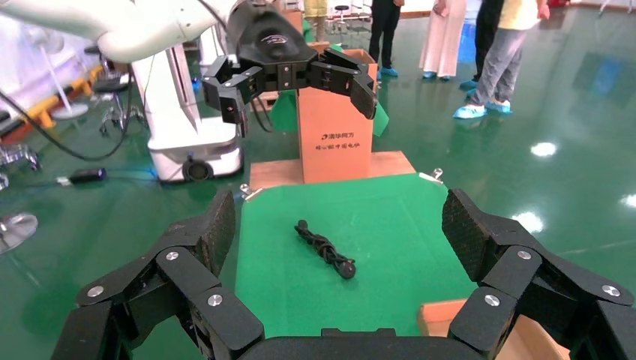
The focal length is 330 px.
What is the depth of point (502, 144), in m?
2.603
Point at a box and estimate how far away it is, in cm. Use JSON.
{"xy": [334, 127], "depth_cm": 177.4}
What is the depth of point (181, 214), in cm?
200.6
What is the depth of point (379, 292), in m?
0.661
